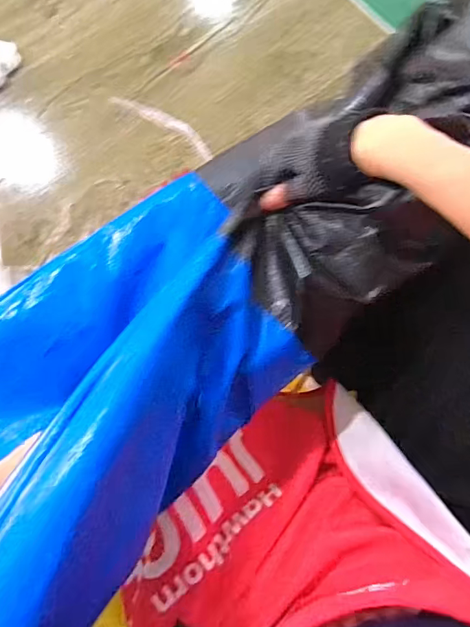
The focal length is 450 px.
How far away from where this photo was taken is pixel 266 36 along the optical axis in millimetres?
490

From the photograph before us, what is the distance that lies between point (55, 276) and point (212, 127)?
230 mm

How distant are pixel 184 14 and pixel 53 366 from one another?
1.394ft

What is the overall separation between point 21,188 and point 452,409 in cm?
49.7

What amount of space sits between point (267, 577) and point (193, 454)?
145 millimetres

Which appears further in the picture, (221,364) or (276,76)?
(276,76)

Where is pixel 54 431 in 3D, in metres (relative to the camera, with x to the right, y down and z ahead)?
(-0.122, 0.077, 0.320)

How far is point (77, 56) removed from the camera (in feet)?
1.607

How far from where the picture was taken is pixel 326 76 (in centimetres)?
48.0

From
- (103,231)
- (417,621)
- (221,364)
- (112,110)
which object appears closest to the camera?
(417,621)

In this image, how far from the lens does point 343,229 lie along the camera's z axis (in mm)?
396

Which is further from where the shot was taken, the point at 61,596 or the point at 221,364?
the point at 221,364

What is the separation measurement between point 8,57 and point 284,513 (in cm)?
57.5

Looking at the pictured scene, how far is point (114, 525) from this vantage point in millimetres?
320

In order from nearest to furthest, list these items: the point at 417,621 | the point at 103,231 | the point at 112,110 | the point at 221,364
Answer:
1. the point at 417,621
2. the point at 221,364
3. the point at 103,231
4. the point at 112,110

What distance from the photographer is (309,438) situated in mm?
513

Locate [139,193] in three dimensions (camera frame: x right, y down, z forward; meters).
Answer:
(-0.104, -0.133, 0.474)

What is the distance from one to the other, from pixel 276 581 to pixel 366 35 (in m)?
0.578

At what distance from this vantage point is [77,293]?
421mm

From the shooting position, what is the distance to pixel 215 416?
1.284 ft

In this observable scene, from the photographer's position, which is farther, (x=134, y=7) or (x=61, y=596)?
(x=134, y=7)

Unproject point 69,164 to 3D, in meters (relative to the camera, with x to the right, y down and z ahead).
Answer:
(-0.181, -0.164, 0.471)

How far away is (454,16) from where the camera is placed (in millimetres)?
359
